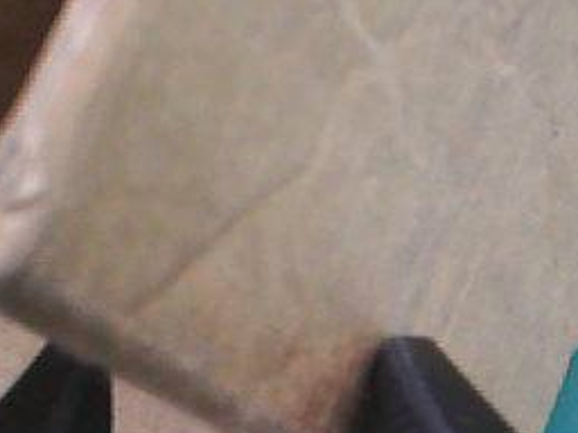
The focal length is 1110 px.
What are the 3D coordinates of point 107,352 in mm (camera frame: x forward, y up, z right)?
(84, -10, -14)

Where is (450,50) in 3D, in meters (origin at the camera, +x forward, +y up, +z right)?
(0.108, 0.016, 0.016)

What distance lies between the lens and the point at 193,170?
81 mm

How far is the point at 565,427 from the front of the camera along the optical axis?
24.1 centimetres

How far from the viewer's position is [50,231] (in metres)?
0.07

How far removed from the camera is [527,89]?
5.07 inches

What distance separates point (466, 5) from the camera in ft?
0.35

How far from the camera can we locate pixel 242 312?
0.309 feet

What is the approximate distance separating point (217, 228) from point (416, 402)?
29 millimetres

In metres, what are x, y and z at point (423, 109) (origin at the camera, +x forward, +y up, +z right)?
(0.108, 0.010, 0.013)

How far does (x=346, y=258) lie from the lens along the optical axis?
10.7 centimetres

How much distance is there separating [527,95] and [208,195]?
0.191 feet

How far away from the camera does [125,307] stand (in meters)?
0.08

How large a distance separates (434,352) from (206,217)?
1.58 inches

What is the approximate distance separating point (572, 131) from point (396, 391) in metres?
0.06

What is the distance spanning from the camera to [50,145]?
69mm
